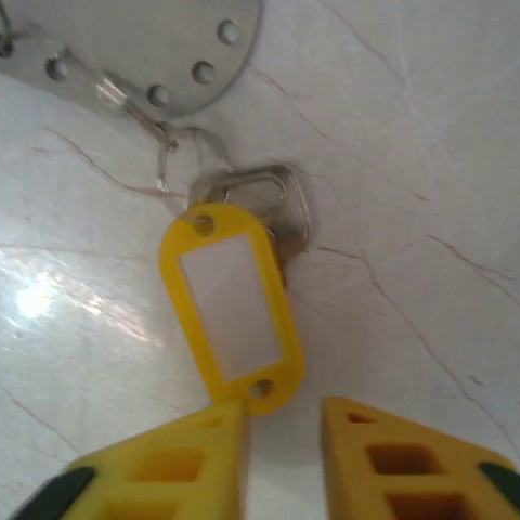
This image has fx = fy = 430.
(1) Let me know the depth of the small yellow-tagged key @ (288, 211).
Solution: About 9 centimeters.
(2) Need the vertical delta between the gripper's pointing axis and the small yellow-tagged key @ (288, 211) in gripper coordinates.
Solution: 4 centimeters up.
